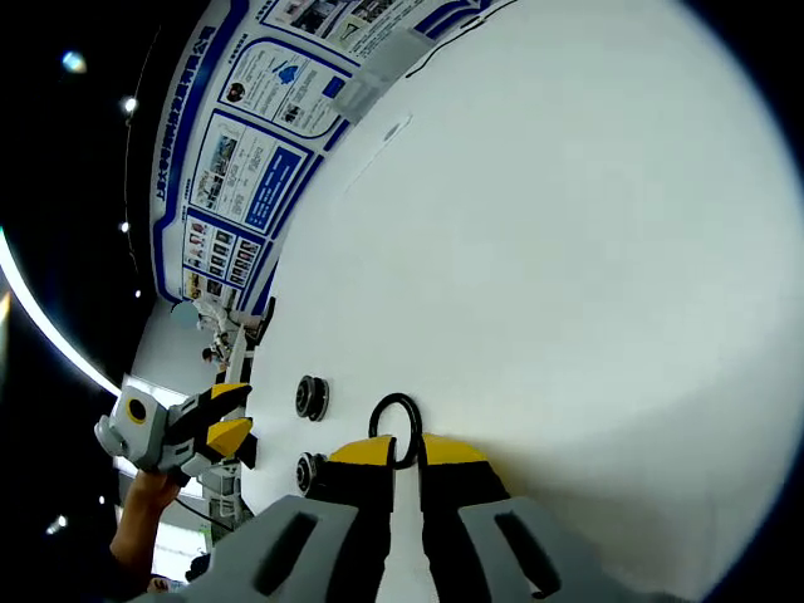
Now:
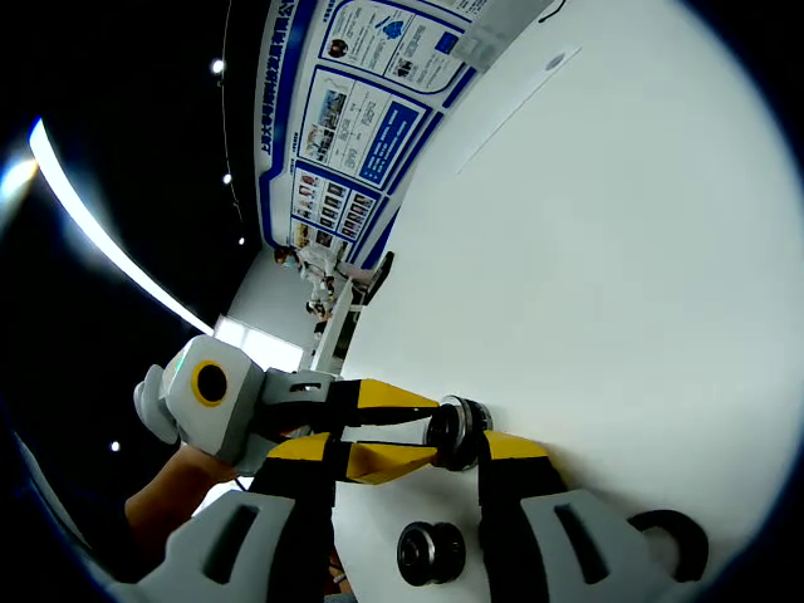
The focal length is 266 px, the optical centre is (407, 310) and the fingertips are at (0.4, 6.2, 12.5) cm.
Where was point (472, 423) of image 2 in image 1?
[315, 389]
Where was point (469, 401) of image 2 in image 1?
[316, 378]
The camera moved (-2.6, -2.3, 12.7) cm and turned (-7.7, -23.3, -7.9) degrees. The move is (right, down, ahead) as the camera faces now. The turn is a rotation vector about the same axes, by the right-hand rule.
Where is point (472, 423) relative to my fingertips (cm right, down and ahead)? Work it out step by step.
Match in image 1: (315, 389)
Lens distortion: small
With the camera's turn undone = (315, 389) rotated by (7.7, 23.3, 7.9) degrees = (421, 343)
Disparity in y = 343 - 423 = -80 px
Pixels from centre = 343 - 310 = 33 px
Depth = (focal length · move down - pixels from centre · move ahead) / disparity = (266 · (-2.3) - 33 · 12.7) / (-80) = (-611.8 - 419.1) / (-80) = -1030.9 / (-80) = 12.9 cm
Right of the camera ≈ 3.4 cm
Down from the camera ≈ 6.0 cm
From the fingertips = (right, down, depth) - fingertips = (3.4, 6.0, 12.9) - (0.4, 6.2, 12.5) = (3.0, -0.2, 0.4) cm
Is that point where the fingertips would close? maybe
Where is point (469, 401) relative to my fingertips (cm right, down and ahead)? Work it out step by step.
Match in image 1: (316, 378)
Lens distortion: small
With the camera's turn undone = (316, 378) rotated by (7.7, 23.3, 7.9) degrees = (423, 333)
Disparity in y = 333 - 401 = -68 px
Pixels from centre = 333 - 310 = 23 px
Depth = (focal length · move down - pixels from centre · move ahead) / disparity = (266 · (-2.3) - 23 · 12.7) / (-68) = (-611.8 - 292.1) / (-68) = -903.9 / (-68) = 13.3 cm
Right of the camera ≈ 3.3 cm
Down from the camera ≈ 4.8 cm
From the fingertips = (right, down, depth) - fingertips = (3.3, 4.8, 13.3) - (0.4, 6.2, 12.5) = (2.9, -1.4, 0.8) cm
Is that point where the fingertips would close? maybe
